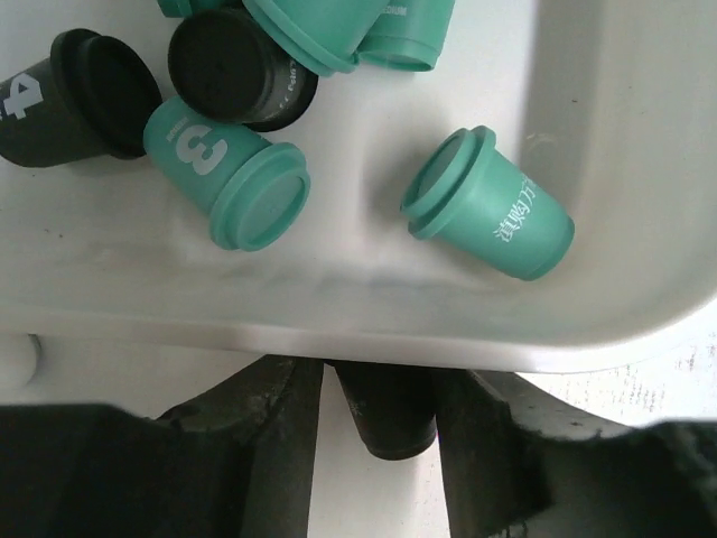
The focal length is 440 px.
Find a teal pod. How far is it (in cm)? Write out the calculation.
Position in the image: (248, 182)
Edge pixels: (146, 150), (298, 213)
Apparent size = √((298 − 146)² + (213 − 150)²) = 165 px
Real size ≈ 4.6 cm
Distance = focal length × real size ÷ apparent size = 440 × 4.6 ÷ 165 = 12.3 cm
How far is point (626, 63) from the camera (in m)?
0.134
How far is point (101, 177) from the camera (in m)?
0.146
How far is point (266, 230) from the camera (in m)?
0.130
